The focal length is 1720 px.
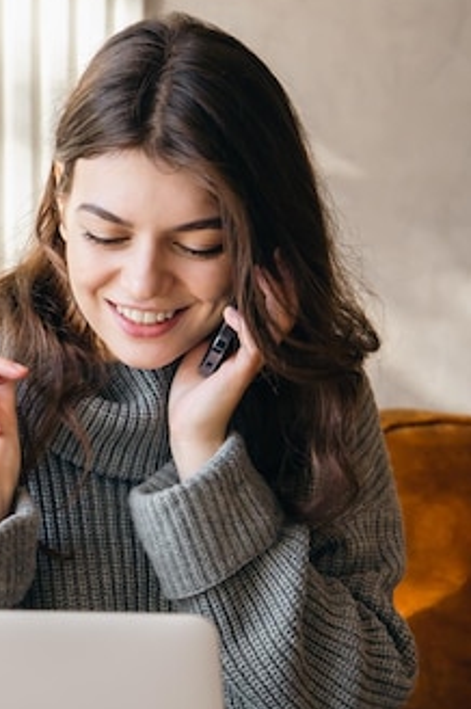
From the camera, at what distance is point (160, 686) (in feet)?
2.79

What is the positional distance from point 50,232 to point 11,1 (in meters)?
1.14

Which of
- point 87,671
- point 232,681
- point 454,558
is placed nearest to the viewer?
point 87,671

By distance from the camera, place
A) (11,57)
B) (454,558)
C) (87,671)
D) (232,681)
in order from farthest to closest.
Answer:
(11,57)
(454,558)
(232,681)
(87,671)

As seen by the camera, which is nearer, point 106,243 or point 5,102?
point 106,243

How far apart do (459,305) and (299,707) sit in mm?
1551

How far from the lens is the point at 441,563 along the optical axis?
2026 millimetres

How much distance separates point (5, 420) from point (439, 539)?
0.69 metres

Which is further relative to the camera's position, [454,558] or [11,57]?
[11,57]

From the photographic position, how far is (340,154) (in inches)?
115

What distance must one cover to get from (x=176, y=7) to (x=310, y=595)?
1560 millimetres

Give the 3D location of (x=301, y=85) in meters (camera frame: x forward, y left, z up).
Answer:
(2.89, -0.11, 0.45)

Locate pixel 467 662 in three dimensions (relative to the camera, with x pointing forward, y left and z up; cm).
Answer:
(201, -27, -36)

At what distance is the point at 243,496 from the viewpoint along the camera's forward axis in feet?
5.05

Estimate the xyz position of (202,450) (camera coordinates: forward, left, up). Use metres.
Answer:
(1.59, 0.03, -0.09)

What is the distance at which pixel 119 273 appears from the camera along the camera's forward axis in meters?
1.56

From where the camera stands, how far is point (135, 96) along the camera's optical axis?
158 centimetres

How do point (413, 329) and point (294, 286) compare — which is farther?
point (413, 329)

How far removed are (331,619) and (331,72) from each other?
156cm

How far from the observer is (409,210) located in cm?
294

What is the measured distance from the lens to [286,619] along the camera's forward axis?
4.86 ft

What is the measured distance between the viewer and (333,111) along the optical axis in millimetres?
2909

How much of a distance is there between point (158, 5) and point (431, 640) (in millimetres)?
1286
